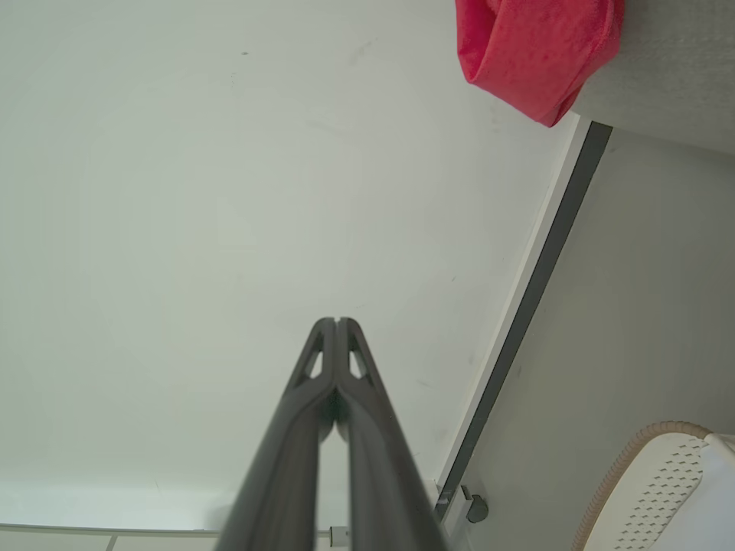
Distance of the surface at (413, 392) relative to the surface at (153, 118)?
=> 29.3 inches
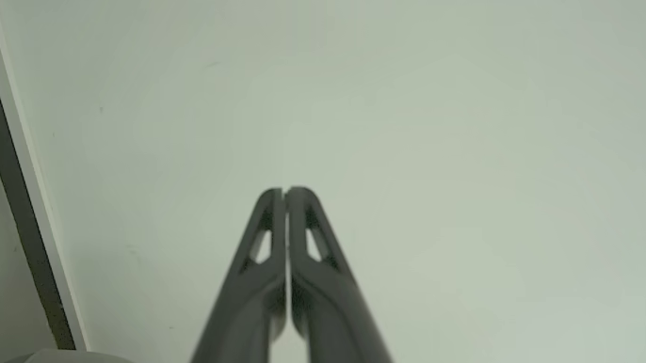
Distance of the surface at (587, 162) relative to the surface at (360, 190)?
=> 14.1 inches
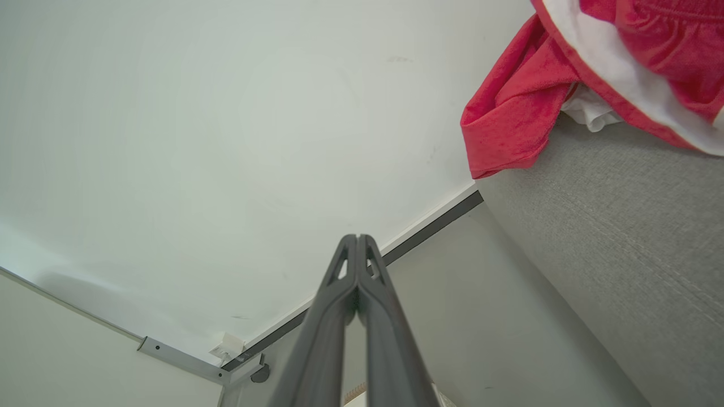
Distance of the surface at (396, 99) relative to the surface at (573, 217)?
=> 18.5 inches
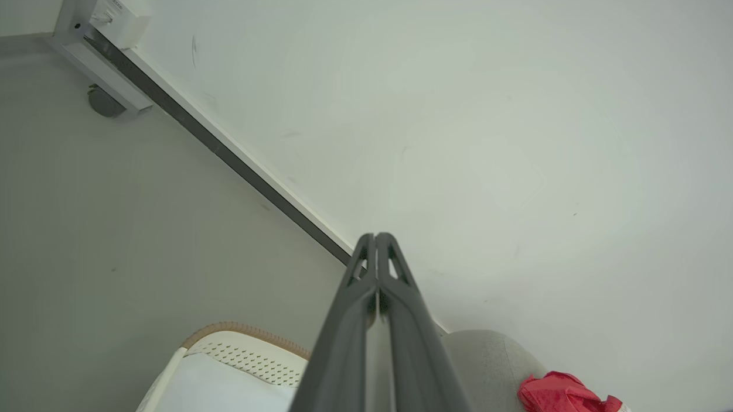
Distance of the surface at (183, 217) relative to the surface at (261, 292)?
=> 8.7 inches
